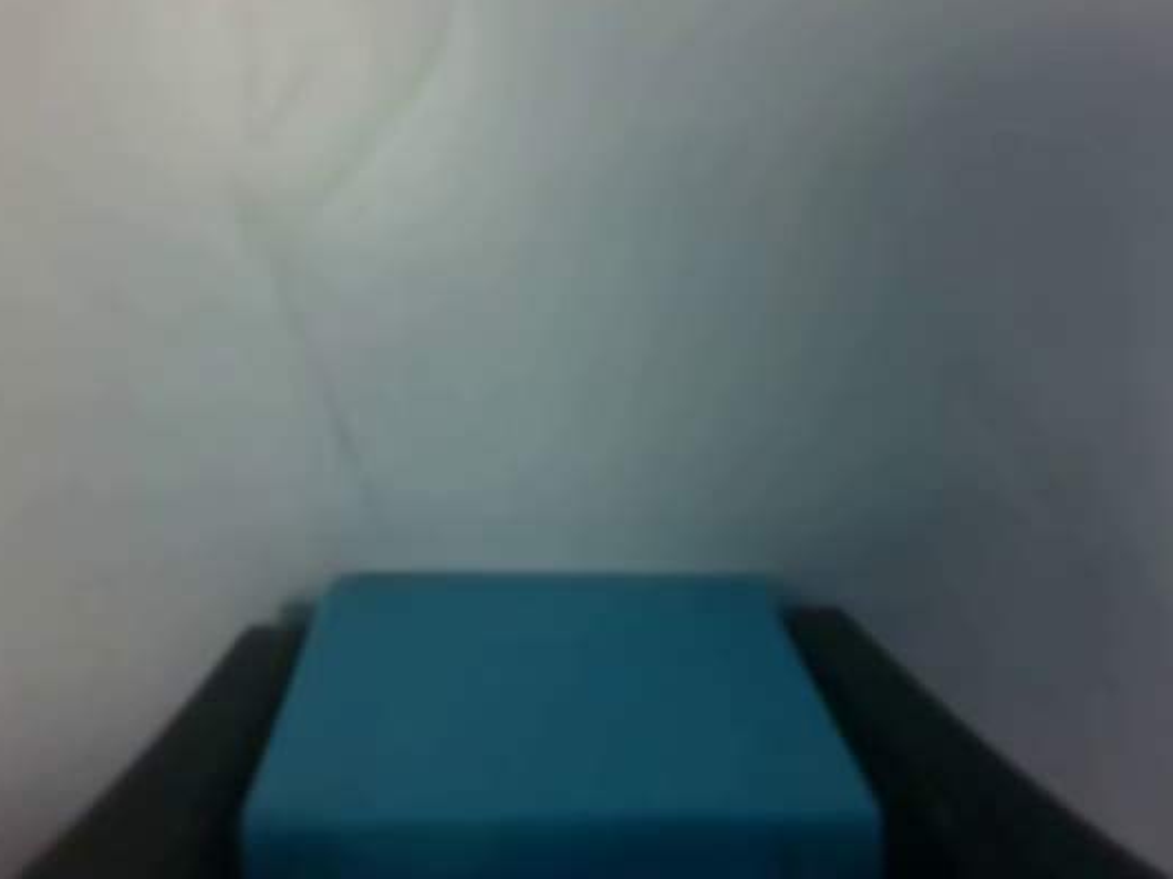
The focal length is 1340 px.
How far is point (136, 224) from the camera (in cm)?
11.7
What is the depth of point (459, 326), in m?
0.117
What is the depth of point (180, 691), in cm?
10.3
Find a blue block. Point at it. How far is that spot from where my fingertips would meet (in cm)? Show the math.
Where the fingertips would meet: at (515, 685), depth ≈ 12.0 cm
Blue block: at (479, 725), depth ≈ 10.3 cm
Ahead = object depth - fingertip depth = 10.3 - 12.0 = -1.7 cm
Right of the fingertips ≈ -0.3 cm
Down from the fingertips ≈ -0.1 cm
Straight-line distance = √(ahead² + right² + down²) = √((-1.7)² + (-0.3)² + (-0.1)²) = 1.7 cm
